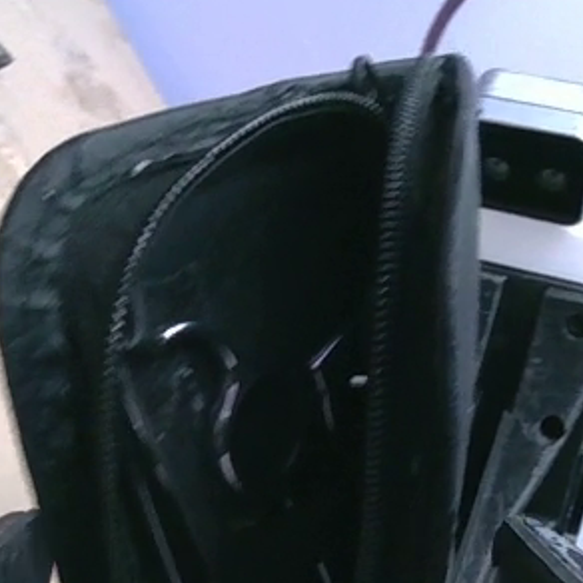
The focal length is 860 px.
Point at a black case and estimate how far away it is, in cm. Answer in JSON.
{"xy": [236, 234], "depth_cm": 13.1}
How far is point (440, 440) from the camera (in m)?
0.130
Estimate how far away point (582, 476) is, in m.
0.286
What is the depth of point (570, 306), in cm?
25.8
